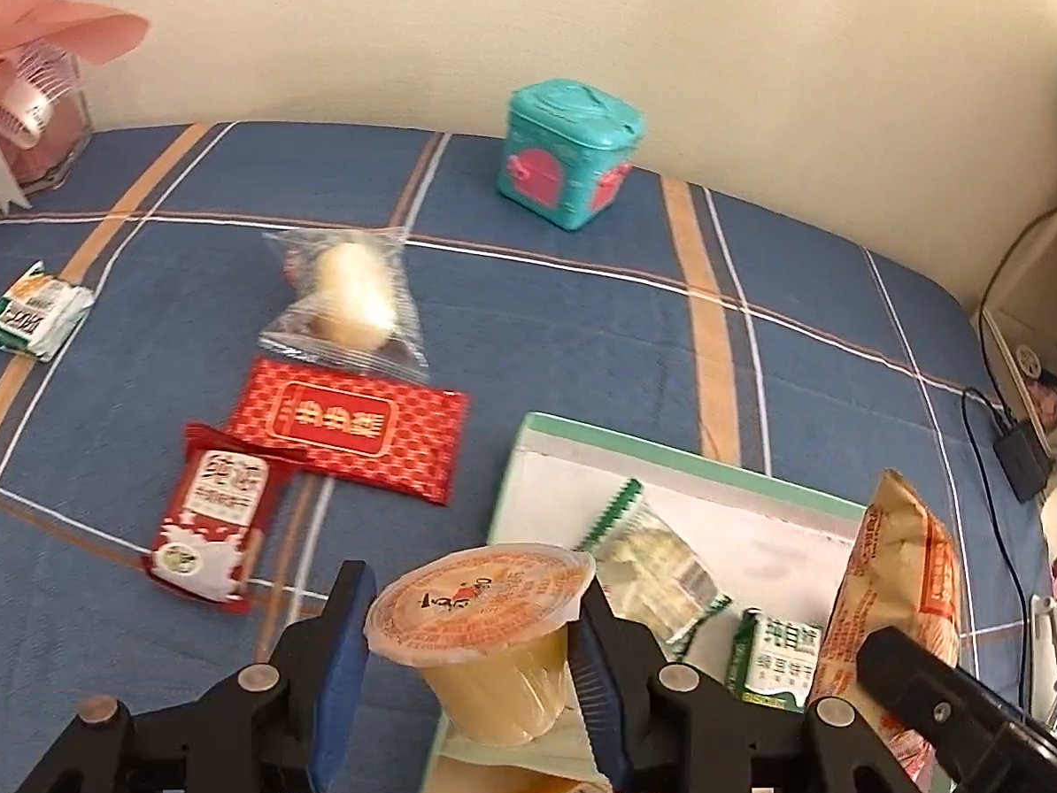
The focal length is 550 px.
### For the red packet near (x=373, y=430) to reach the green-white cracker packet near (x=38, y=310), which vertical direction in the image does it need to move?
up

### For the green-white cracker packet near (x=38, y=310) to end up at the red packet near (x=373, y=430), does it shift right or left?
right

